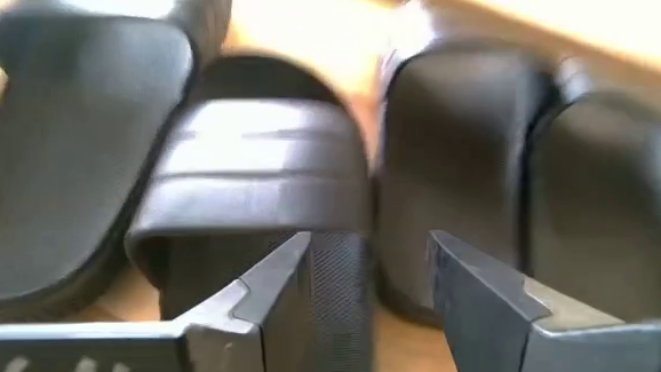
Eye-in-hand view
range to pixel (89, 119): 19.4 cm
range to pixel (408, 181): 20.0 cm
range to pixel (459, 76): 23.0 cm
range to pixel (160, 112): 19.5 cm
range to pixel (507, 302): 6.5 cm
